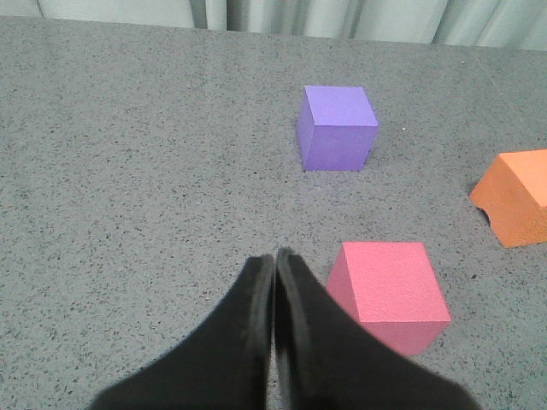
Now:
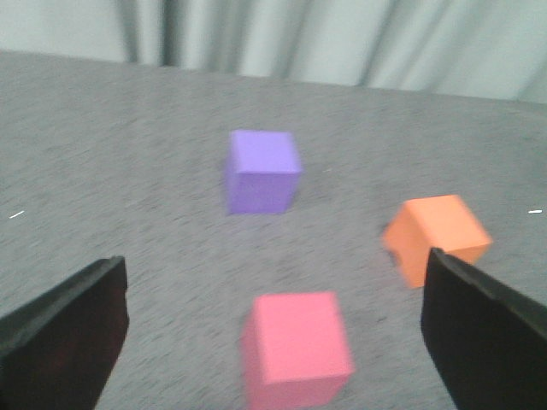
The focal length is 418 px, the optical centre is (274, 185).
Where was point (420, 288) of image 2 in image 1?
[516, 247]
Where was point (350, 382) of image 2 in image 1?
[444, 336]
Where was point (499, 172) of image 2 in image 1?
out of view
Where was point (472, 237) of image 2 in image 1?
out of view
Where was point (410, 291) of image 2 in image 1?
[504, 250]
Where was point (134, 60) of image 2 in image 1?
[200, 26]
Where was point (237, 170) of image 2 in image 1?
[312, 123]
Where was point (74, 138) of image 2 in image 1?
[151, 99]
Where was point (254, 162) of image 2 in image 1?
[332, 114]
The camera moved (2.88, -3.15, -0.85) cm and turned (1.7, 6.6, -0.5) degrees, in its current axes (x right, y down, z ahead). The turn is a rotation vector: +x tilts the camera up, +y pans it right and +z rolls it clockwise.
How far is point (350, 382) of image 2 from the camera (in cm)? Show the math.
Same point in image 1: (444, 336)
Lens distortion: small
Without the rotation = (444, 336) rotated by (-1.7, -6.6, 0.5) degrees = (390, 345)
Parallax in x = 390 - 350 = 40 px
Pixels from centre = 390 - 274 = 116 px
Depth = (focal length · move right - pixels from centre · move ahead) / parallax = (418 · 2.88 - 116 · (-0.85)) / 40 = (1203.84 - (-98.6)) / 40 = 1302.44 / 40 = 32.6 cm
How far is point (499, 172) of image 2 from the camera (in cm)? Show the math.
Same point in image 1: out of view, so can't triangulate
Estimated depth ≈ 57.9 cm
